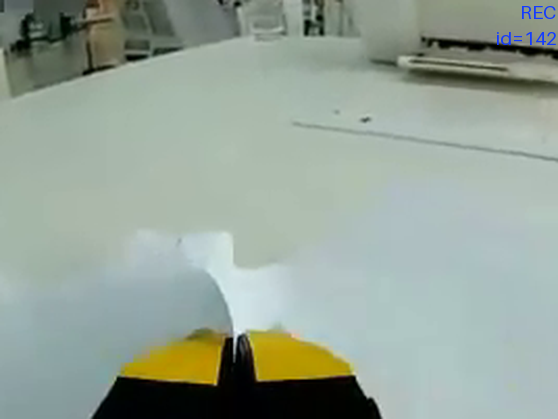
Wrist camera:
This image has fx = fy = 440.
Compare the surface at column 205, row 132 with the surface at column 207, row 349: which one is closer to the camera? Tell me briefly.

The closer one is the surface at column 207, row 349.

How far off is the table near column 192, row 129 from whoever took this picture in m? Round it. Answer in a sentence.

The camera is 0.38 m from the table near column 192, row 129.

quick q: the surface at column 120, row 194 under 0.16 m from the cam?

No

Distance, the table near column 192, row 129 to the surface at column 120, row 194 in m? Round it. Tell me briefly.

Approximately 0.13 m.

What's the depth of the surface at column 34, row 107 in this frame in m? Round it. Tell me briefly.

I'd estimate 0.49 m.

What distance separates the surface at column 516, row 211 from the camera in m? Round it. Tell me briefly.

Roughly 0.22 m from the viewpoint.

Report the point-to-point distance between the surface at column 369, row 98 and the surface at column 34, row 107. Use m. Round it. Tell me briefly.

roughly 0.41 m

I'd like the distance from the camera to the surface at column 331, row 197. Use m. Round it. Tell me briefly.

Estimated at 0.25 m.

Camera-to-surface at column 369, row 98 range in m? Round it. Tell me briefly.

Close to 0.44 m.

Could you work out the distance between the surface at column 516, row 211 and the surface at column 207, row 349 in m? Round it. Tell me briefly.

I get 0.19 m.

